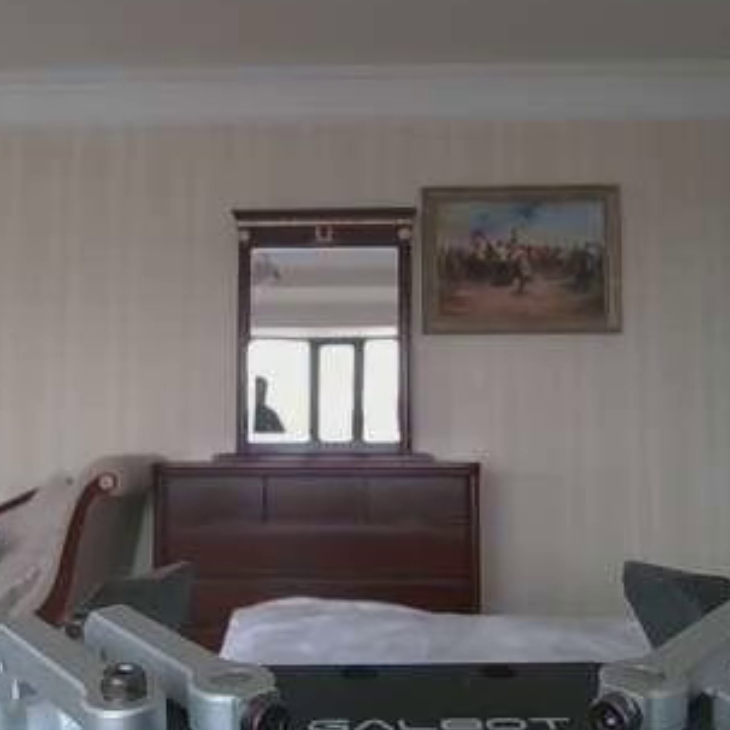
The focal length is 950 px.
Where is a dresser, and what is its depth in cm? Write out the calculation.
Location: (362, 531)
Edge pixels: (155, 553), (478, 549)
Apparent span = √((478 - 155)² + (553 - 549)²) = 323 px
Real span ≈ 113.9 cm
Distance from the camera = focal length · real span / apparent span = 950 · 113.9 / 323 = 335.0 cm
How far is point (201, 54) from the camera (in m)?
3.77
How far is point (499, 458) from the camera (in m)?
3.83
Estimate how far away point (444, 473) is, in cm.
335.7
